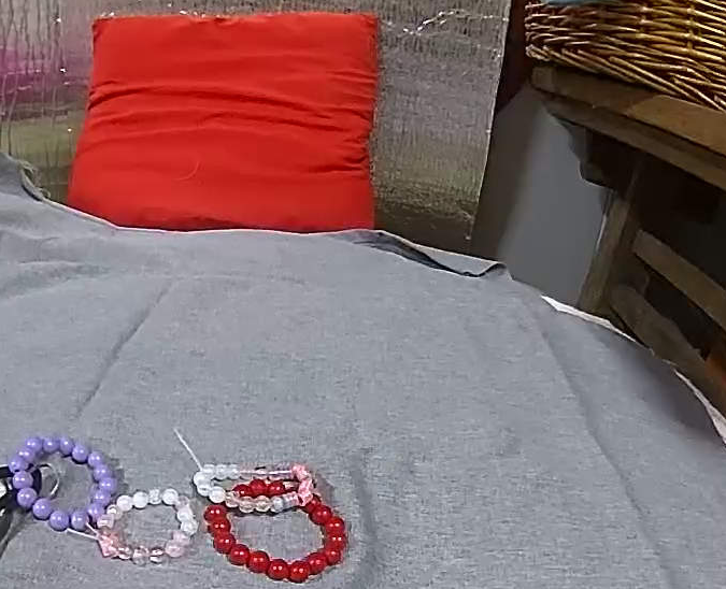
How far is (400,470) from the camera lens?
13.95 inches

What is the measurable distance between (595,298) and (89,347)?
91.0cm

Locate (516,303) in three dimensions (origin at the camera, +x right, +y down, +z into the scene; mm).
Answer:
(146, 3, 626)

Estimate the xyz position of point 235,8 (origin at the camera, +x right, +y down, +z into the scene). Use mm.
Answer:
(-166, -453, 944)

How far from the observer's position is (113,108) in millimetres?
868

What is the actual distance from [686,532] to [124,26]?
36.87 inches

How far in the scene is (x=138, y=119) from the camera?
33.54 inches

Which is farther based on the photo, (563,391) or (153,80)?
(153,80)

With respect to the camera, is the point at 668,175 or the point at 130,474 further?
the point at 668,175

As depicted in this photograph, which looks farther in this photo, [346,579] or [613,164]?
[613,164]

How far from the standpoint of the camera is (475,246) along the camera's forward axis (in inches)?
44.67

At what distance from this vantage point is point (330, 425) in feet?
1.25

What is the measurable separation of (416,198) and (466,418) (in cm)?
68.0

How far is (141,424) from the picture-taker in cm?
35.2

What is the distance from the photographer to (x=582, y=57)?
68.7cm

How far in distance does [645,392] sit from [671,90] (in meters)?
0.32

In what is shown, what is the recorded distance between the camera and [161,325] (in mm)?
475

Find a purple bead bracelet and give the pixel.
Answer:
(59, 480)
